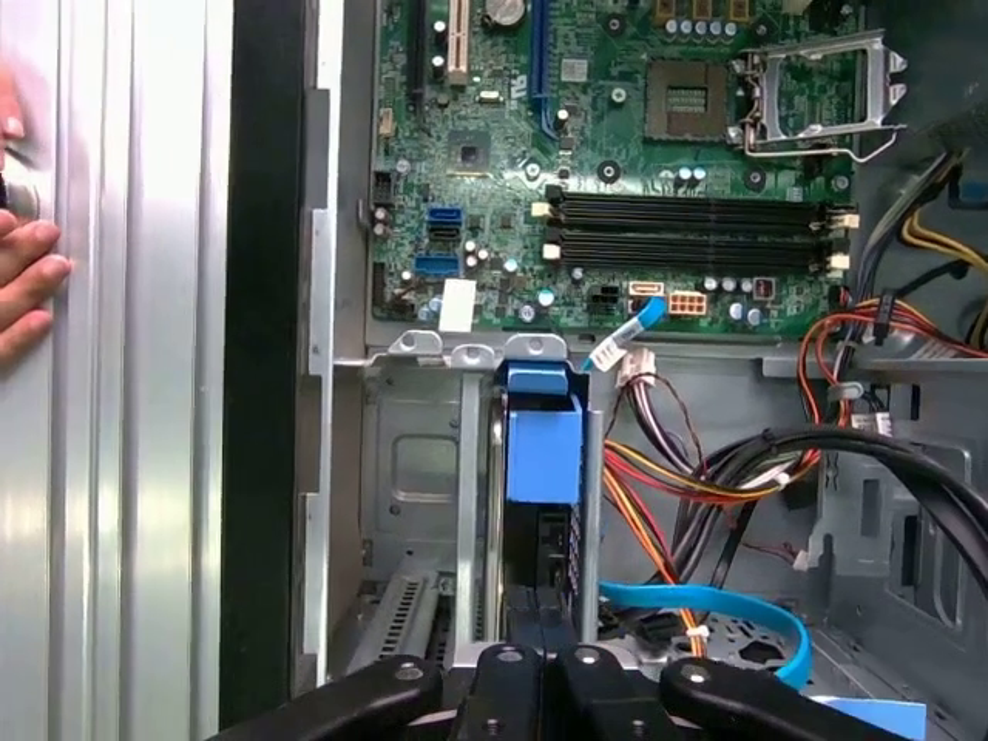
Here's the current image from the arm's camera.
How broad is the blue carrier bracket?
0.8 inches
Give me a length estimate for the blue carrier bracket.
1.6 inches
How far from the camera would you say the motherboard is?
12.3 inches
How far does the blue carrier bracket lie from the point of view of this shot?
6.9 inches
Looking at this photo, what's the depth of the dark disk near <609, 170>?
12.3 inches
